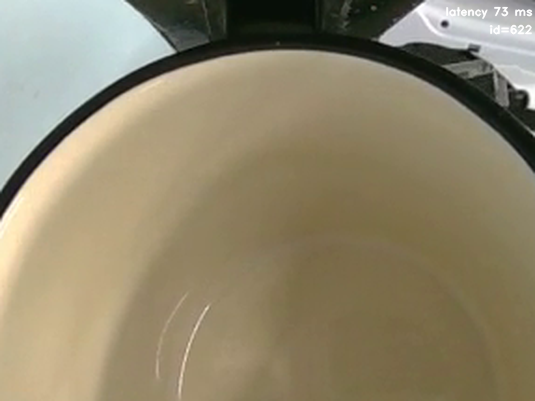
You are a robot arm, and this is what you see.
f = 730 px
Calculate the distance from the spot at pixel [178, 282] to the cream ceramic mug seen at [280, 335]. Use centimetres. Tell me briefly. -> roughly 2.2 cm
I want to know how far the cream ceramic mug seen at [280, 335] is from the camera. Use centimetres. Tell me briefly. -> About 13.9 cm from the camera.
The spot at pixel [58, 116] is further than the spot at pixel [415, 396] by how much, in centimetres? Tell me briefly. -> Around 39.7 cm deeper.
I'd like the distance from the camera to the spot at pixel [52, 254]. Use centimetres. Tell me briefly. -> Close to 11.5 cm.
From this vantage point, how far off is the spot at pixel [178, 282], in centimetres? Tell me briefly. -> I'd estimate 13.6 cm.
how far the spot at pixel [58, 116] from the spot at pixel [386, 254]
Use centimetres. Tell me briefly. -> Looks like 43.4 cm.
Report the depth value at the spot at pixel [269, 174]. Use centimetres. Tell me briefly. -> The camera is 12.8 cm from the spot at pixel [269, 174].
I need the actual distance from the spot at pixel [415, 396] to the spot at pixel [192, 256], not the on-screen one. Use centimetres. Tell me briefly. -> Estimated: 4.6 cm.
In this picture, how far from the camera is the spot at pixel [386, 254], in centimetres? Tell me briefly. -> Around 13.4 cm.
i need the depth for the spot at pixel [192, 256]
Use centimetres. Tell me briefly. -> Estimated at 13.5 cm.
